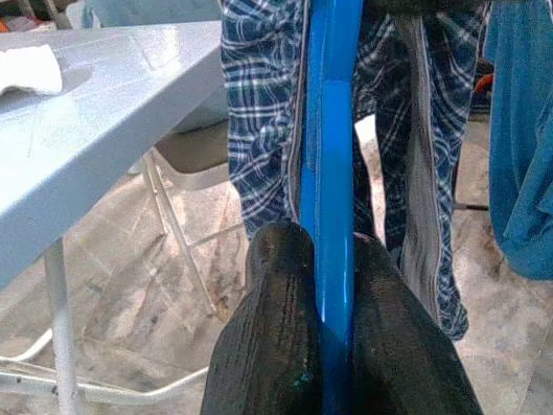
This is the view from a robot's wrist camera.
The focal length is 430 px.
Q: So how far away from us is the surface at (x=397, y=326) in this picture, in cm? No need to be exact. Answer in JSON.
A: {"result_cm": 6}
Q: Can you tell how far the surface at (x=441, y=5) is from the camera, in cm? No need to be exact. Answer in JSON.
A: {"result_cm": 14}
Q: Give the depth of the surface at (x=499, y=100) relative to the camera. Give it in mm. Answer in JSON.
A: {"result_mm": 914}
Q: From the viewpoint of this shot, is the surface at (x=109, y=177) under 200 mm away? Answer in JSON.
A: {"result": false}
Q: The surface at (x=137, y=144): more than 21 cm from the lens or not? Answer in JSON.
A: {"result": true}
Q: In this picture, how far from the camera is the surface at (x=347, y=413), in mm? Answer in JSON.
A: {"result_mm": 64}
